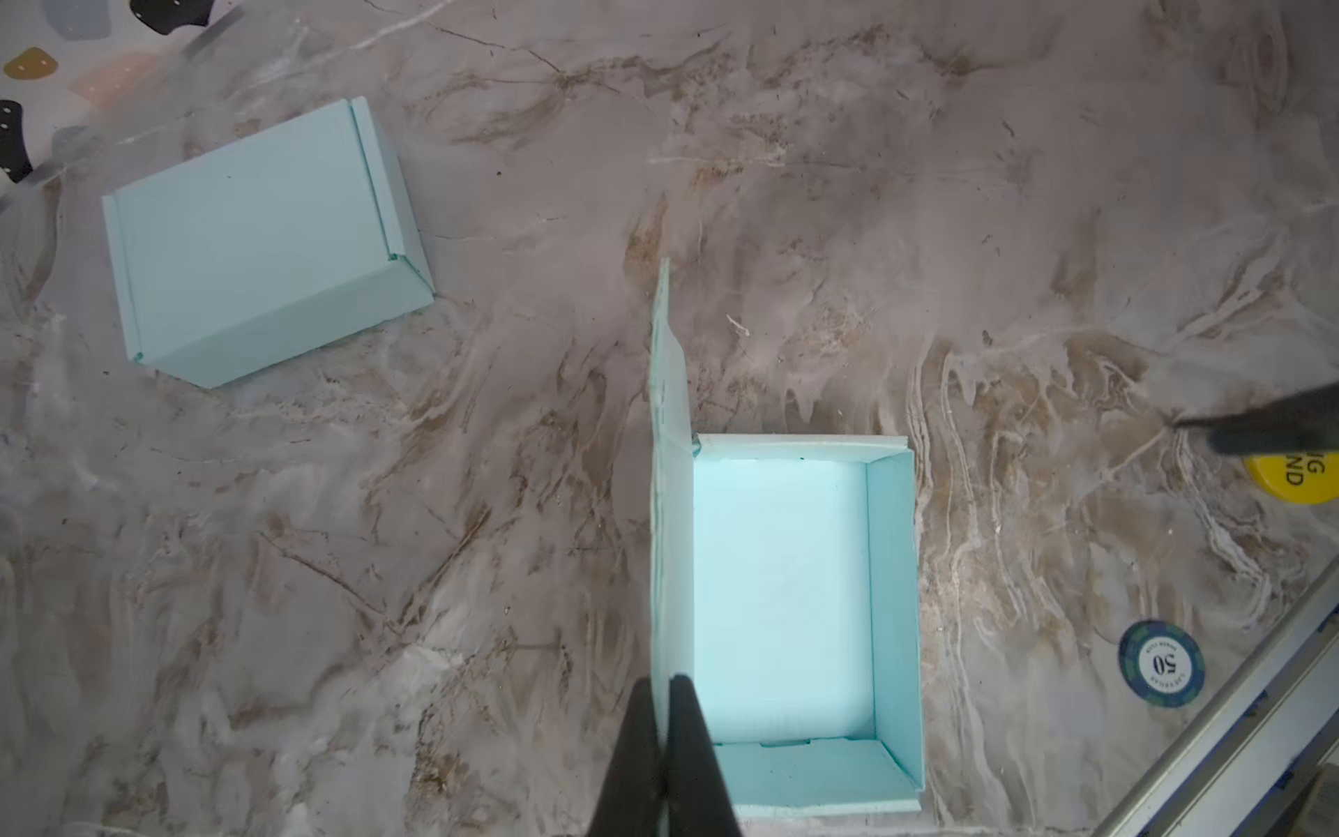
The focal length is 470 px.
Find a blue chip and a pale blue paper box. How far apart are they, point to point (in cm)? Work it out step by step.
Blue chip: pixel (1160, 652), depth ~ 24.8 cm
Pale blue paper box: pixel (267, 251), depth ~ 25.8 cm
Gap in the image plane ~ 51.9 cm
Depth gap = 25.8 - 24.8 = 1.0 cm
Distance = sqrt(gap in the image plane**2 + depth gap**2) = sqrt(51.9**2 + 1.0**2) = 51.9 cm
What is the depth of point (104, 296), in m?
0.307
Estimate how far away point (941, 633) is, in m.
0.256
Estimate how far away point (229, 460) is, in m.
0.288
